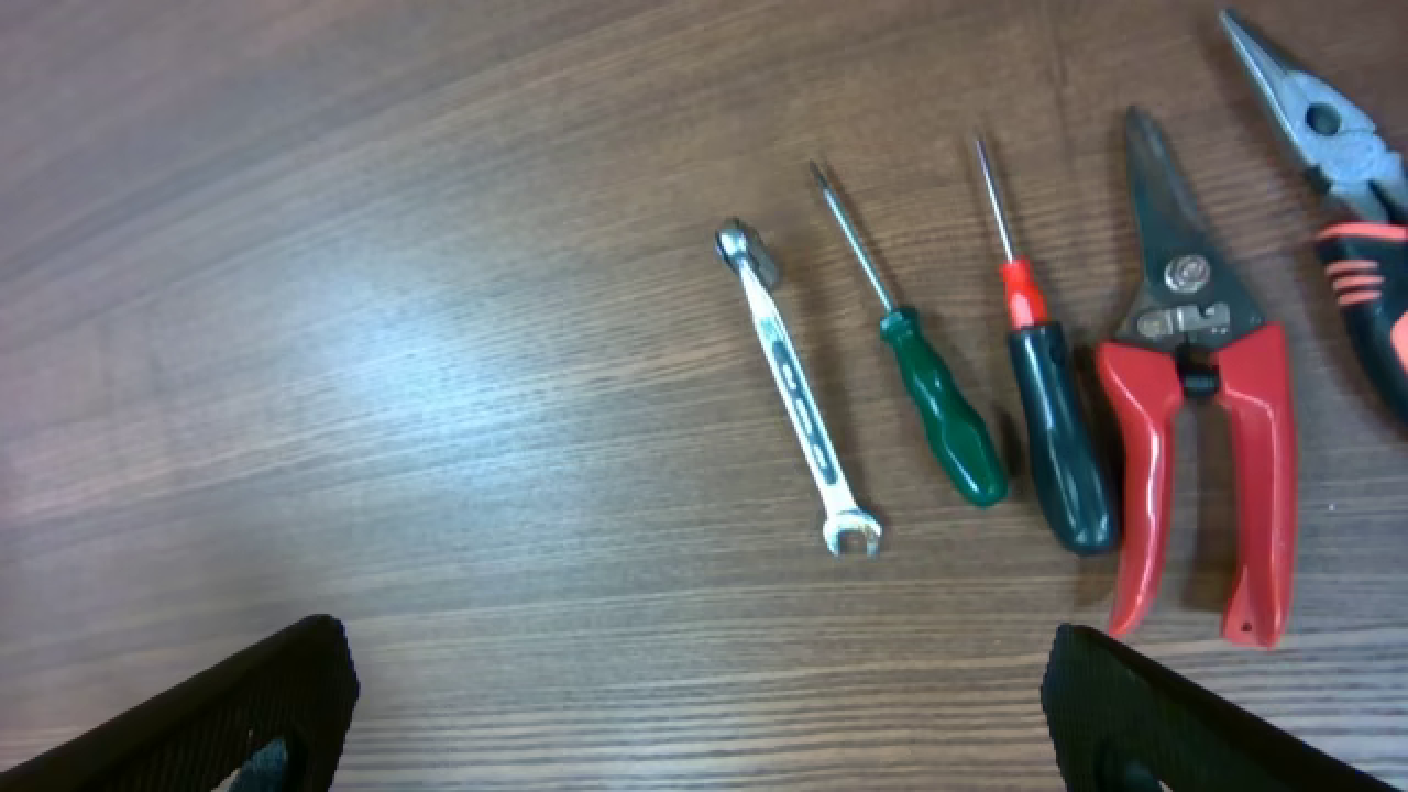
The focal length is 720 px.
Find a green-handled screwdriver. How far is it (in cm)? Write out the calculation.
Location: (955, 430)
Opposite edges: (835, 193), (991, 504)
Size in pixels = √((991 - 835)² + (504 - 193)²) = 348 px
Actual size ≈ 12.5 cm
Depth = focal length × actual size / size in pixels = 720 × 12.5 / 348 = 25.9 cm
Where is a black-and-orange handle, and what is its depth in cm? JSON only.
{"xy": [1360, 249], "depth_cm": 20.6}
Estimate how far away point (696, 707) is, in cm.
28.3
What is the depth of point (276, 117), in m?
0.351
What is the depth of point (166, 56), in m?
0.374
